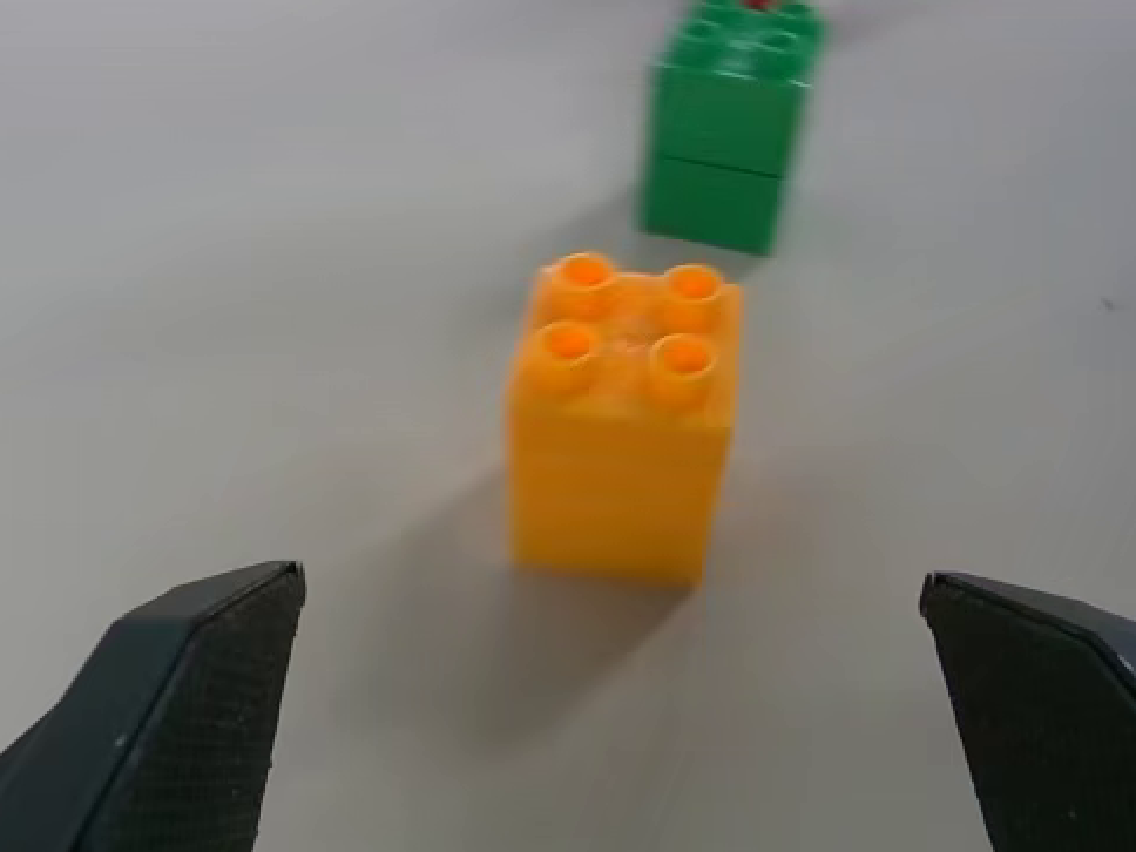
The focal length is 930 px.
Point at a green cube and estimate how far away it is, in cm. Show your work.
Position in the image: (710, 205)
Opposite edges: (644, 193), (778, 217)
Span in pixels = sqrt((778 - 644)**2 + (217 - 193)**2) = 136 px
Actual span ~ 3.2 cm
Depth = focal length * actual span / span in pixels = 930 * 3.2 / 136 = 21.9 cm
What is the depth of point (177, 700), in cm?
6.7
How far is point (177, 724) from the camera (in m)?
0.068
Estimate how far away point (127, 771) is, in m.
0.062
